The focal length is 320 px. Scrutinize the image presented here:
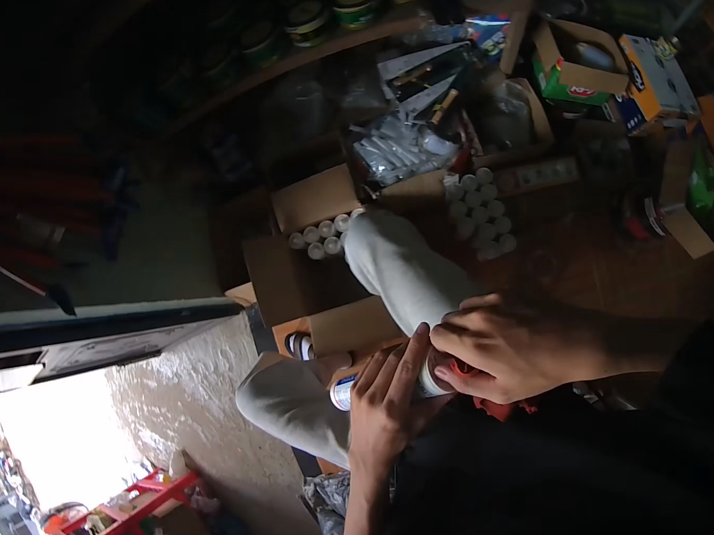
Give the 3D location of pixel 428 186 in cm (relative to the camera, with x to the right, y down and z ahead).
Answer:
(19.0, -22.4, 84.6)

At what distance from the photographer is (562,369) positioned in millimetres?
192

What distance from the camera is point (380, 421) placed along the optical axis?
26.3 centimetres

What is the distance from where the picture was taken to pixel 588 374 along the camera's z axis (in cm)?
18.4

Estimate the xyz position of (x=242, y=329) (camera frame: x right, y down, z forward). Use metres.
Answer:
(-0.462, 0.242, 1.214)

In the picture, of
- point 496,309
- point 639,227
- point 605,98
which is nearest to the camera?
point 496,309

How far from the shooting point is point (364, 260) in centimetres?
59.5

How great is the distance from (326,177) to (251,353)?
757 mm

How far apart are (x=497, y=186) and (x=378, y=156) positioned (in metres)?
0.356

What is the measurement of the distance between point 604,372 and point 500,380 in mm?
86

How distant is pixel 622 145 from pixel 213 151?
1286 mm

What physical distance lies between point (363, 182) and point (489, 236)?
1.222 ft

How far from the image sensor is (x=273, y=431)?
566mm

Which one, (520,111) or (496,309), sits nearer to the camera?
(496,309)

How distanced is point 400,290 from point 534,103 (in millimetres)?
736

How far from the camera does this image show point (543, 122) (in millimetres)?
751

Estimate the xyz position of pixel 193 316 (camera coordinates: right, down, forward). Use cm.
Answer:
(-53.6, 14.9, 94.2)

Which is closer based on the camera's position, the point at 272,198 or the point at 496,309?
the point at 496,309

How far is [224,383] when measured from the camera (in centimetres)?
122.5

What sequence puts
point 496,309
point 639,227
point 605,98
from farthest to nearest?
point 639,227, point 605,98, point 496,309

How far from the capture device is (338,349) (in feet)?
2.814

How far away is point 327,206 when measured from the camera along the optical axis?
0.884 meters
